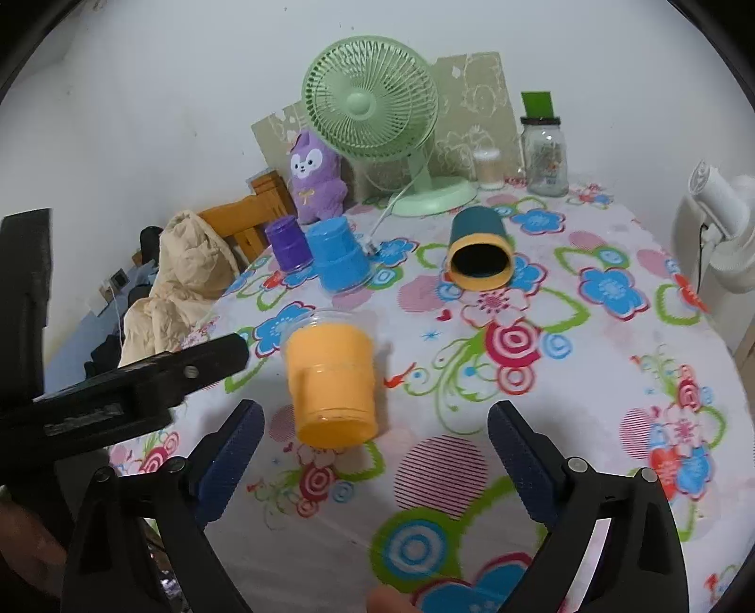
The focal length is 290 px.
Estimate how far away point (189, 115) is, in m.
0.55
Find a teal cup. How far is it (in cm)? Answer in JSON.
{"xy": [478, 256], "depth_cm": 31.0}
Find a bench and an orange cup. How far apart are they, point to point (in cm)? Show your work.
Bench: at (253, 214), depth ≈ 70.7 cm
Orange cup: at (333, 380), depth ≈ 17.9 cm
Gap in the image plane ≈ 45.2 cm
Depth gap = 70.7 - 17.9 = 52.8 cm
Total distance = √(gap in the image plane² + depth gap²) = √(45.2² + 52.8²) = 69.5 cm
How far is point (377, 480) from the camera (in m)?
0.17
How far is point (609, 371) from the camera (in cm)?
16.4
